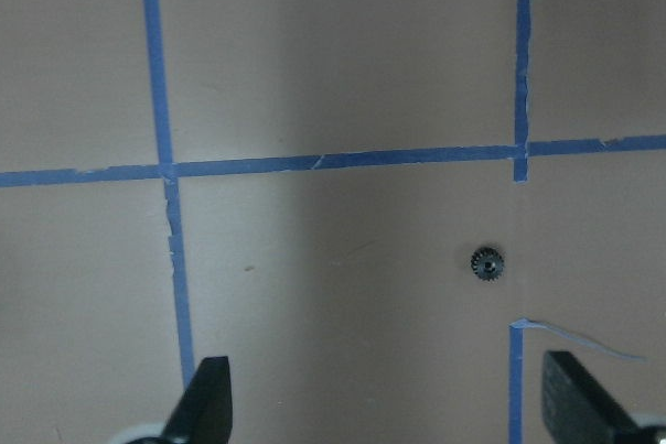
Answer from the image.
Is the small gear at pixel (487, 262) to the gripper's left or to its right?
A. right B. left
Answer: A
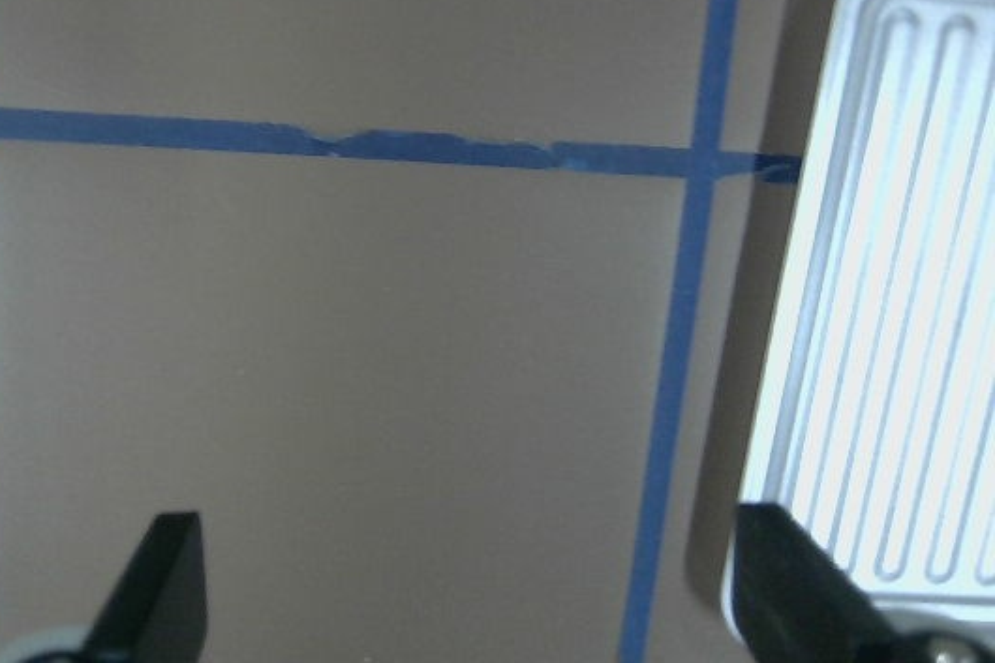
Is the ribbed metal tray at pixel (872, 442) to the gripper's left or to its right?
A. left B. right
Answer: B
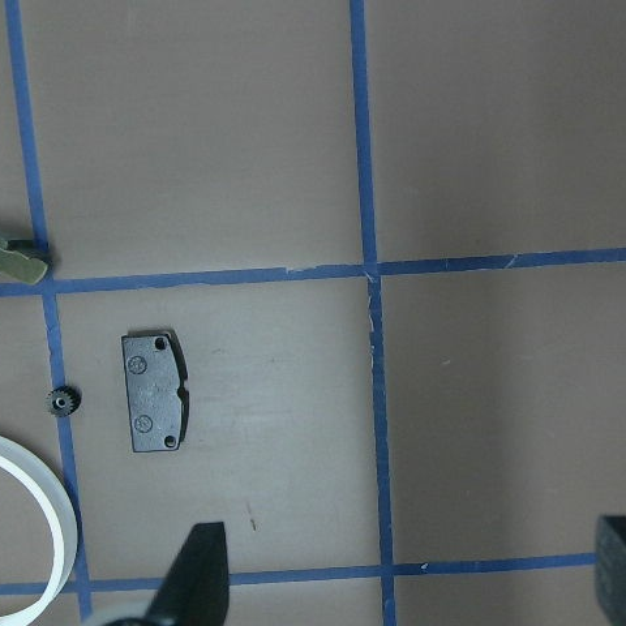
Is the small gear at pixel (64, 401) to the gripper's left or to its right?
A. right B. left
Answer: B
